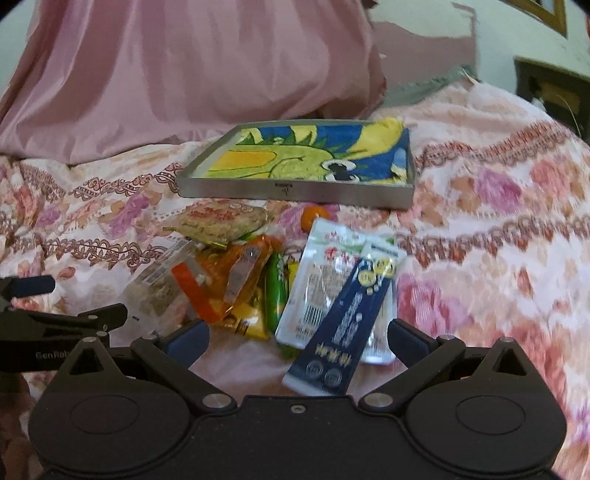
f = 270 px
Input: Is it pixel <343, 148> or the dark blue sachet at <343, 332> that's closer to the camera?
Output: From the camera's viewpoint, the closer of pixel <343, 148> and the dark blue sachet at <343, 332> is the dark blue sachet at <343, 332>.
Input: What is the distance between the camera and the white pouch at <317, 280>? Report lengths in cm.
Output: The z-distance from the camera to the white pouch at <317, 280> is 25.1 cm.
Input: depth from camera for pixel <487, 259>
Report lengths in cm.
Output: Pixel <487, 259> is at a depth of 26.2 cm.
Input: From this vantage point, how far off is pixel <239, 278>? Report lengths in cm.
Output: The distance between the lens and pixel <239, 278> is 23.4 cm.
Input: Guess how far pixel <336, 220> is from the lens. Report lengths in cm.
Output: From where the picture was taken, pixel <336, 220> is about 33.1 cm away.
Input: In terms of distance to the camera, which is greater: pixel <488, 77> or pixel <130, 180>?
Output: Of the two, pixel <488, 77> and pixel <130, 180>, the farther is pixel <488, 77>.
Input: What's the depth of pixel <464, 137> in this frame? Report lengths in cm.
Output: Pixel <464, 137> has a depth from the camera of 39.0 cm.
